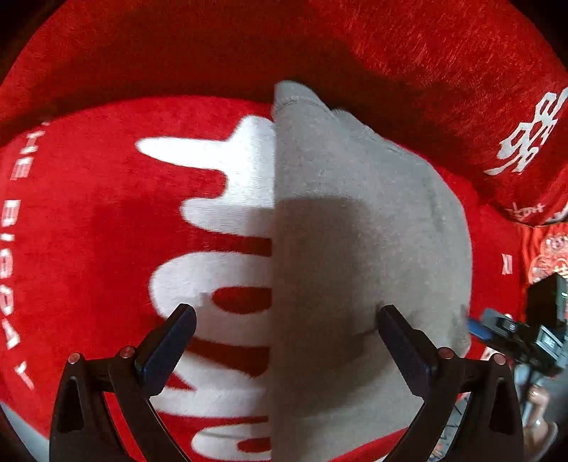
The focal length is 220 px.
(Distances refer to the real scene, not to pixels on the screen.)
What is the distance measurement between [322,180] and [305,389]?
0.128 metres

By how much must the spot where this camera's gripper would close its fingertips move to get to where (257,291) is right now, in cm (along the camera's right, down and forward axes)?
(-1.8, -0.2, 1.2)

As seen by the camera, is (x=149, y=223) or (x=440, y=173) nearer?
(x=149, y=223)

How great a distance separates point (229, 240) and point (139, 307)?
3.29 inches

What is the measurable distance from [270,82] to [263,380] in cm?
23.0

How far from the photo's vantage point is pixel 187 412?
0.118 m

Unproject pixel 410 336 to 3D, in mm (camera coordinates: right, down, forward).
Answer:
(56, 42, 79)

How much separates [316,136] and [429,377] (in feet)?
0.483

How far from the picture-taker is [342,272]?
122 mm

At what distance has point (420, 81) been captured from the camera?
0.105 meters

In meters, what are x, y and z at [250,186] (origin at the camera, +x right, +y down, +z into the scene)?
(-0.026, -0.041, 0.159)

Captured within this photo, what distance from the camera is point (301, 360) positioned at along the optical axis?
11.2 cm

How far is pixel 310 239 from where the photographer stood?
122 mm

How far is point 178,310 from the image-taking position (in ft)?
0.328

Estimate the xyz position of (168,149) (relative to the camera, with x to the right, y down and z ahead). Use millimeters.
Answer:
(-93, -73, 145)

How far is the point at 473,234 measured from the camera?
0.268 metres

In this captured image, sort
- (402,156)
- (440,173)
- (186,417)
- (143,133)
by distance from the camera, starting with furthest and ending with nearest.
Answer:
(440,173) → (402,156) → (143,133) → (186,417)

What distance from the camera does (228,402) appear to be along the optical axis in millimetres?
128

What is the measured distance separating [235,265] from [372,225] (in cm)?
9.5

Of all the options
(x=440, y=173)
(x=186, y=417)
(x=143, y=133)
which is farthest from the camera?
(x=440, y=173)

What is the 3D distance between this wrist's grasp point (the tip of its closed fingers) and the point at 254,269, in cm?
3.0

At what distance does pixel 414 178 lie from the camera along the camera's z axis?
0.171 metres

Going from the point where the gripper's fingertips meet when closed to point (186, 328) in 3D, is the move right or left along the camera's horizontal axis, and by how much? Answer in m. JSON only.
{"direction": "left", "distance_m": 0.052}

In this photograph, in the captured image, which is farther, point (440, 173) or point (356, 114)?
point (440, 173)

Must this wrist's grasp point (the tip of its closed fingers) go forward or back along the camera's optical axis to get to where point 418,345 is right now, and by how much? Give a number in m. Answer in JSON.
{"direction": "back", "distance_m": 0.059}

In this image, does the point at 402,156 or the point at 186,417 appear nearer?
the point at 186,417

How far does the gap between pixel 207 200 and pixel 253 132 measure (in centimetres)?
7.0
